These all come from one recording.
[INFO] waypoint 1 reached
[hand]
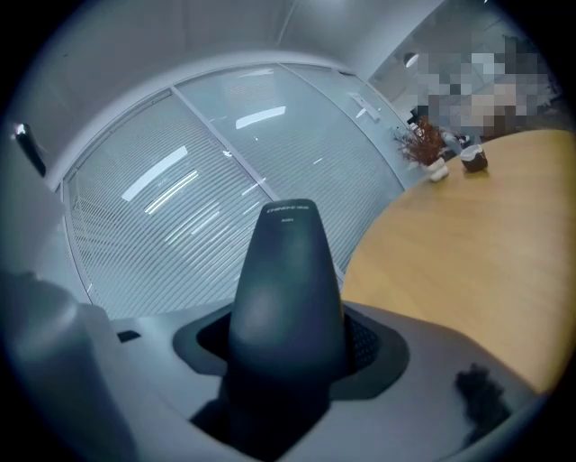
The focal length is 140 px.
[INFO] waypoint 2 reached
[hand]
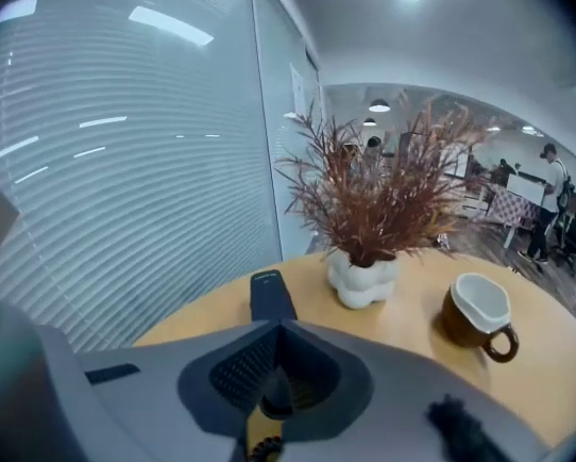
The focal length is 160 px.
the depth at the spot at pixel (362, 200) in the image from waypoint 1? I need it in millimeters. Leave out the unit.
827
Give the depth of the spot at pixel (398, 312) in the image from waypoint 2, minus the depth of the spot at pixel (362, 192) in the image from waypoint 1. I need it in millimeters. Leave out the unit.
-629
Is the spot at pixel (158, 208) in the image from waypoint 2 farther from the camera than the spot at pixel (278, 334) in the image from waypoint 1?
yes
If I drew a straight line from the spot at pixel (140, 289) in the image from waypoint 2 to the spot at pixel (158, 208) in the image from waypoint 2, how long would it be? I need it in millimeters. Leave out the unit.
225
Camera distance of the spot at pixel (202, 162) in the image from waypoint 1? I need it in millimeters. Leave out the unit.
549
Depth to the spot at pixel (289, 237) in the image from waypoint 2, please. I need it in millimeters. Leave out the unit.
1270
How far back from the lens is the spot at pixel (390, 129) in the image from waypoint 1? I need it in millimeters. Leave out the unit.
1296
